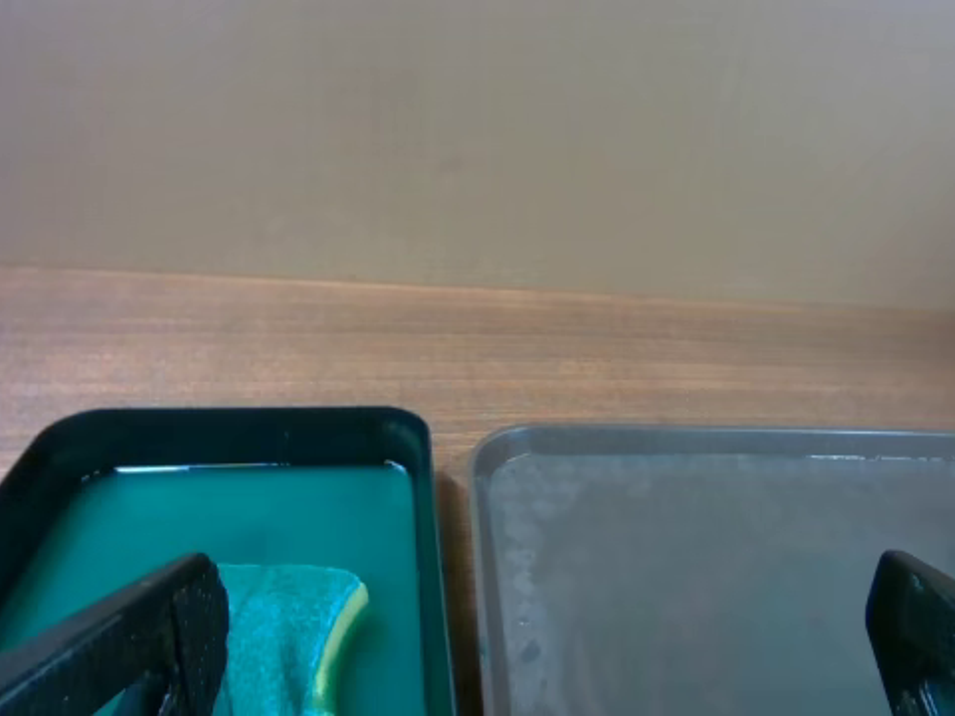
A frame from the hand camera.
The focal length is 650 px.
What is the lateral distance, with direction, from the gripper tips to the sponge near [297, 605]? Answer in cm. Return JSON. Use signs: + is left.
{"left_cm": 9.7}
To line the tool tip up with the sponge near [297, 605], do you move up or down in the image? Return JSON.
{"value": "down"}
Question for the scene: gripper goes 7 cm ahead in its facing direction — is the sponge near [297, 605] still beyond it? Return JSON.
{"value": true}
